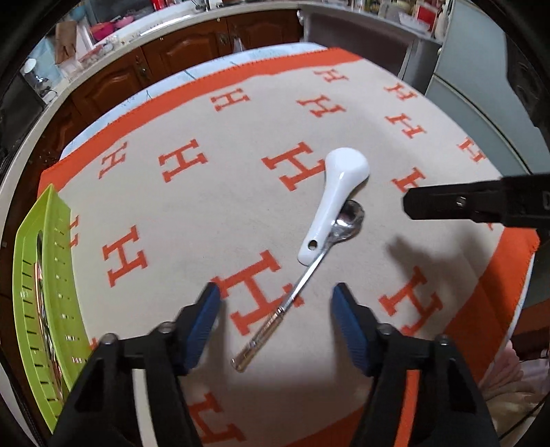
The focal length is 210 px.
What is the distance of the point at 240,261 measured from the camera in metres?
0.147

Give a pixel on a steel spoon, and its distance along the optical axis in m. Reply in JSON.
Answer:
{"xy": [309, 275], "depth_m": 0.139}

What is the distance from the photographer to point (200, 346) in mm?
81

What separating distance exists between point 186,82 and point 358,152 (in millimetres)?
334

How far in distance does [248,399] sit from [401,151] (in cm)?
26.5

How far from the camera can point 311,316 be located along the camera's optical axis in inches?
5.08

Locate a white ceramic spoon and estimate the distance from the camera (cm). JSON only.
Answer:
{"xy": [339, 199], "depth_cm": 14.9}

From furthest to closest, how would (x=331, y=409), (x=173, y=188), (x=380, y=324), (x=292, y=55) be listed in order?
(x=292, y=55) > (x=173, y=188) > (x=331, y=409) > (x=380, y=324)

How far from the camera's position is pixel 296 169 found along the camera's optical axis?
0.585 ft

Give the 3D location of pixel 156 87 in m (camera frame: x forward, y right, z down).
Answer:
(0.300, -0.235, -0.291)

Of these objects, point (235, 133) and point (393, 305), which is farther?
point (235, 133)

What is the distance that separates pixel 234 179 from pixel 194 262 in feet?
0.256

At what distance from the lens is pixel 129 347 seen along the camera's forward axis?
0.063 m

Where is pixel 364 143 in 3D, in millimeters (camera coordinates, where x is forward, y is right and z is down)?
(192, 94, -93)

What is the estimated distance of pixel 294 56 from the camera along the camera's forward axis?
30.5 centimetres

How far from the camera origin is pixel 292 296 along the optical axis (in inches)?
5.30

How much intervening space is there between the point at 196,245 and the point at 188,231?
0.015 metres

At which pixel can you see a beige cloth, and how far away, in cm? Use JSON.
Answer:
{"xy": [193, 213], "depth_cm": 16.5}

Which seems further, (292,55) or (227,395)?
(292,55)

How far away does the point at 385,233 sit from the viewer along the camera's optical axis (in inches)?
5.91

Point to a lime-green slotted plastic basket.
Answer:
(52, 275)
